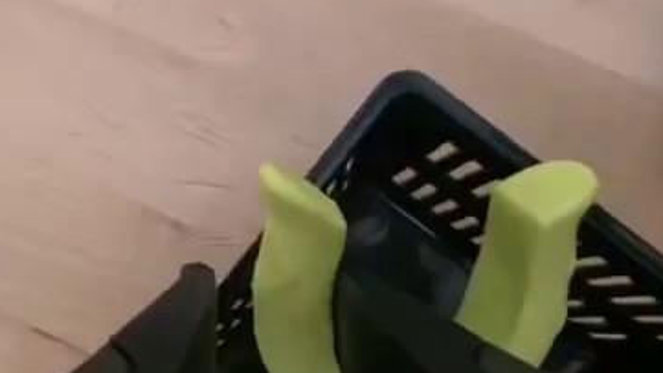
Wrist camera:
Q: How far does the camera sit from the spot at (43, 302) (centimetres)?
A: It's roughly 16.8 centimetres from the lens.
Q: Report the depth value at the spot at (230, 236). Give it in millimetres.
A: It's roughly 178 millimetres from the lens.
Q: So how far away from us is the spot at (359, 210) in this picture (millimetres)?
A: Looks like 182 millimetres.
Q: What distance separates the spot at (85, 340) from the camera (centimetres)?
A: Roughly 16.9 centimetres.
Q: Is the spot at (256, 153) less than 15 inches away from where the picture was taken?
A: yes
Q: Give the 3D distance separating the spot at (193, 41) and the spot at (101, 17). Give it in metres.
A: Best guess: 0.030 metres.
